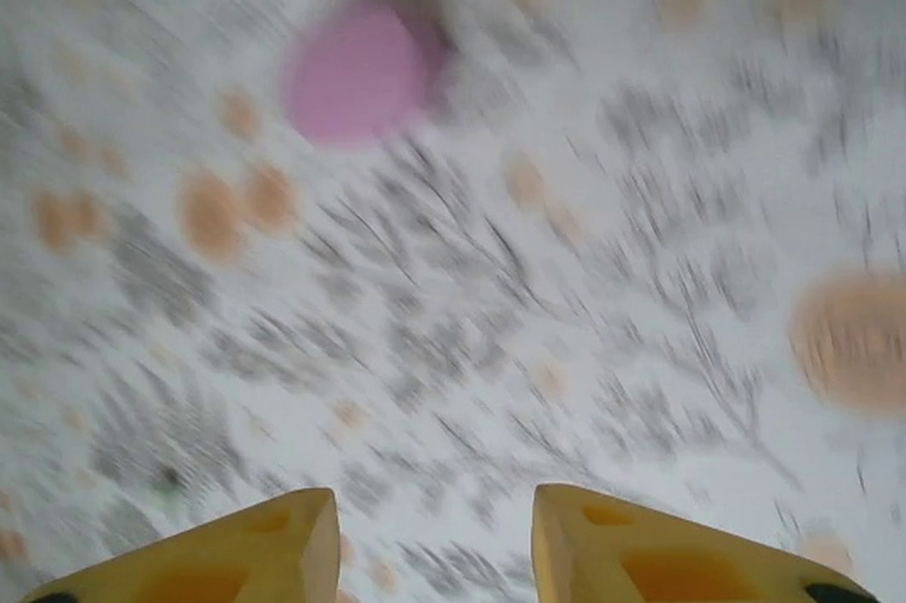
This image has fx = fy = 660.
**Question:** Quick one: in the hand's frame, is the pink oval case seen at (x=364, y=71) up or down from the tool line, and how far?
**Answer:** up 3.9 centimeters

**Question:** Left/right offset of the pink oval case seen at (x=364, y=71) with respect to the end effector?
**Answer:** left 2.0 centimeters

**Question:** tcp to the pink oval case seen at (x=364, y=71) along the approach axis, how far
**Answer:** 14.6 centimeters

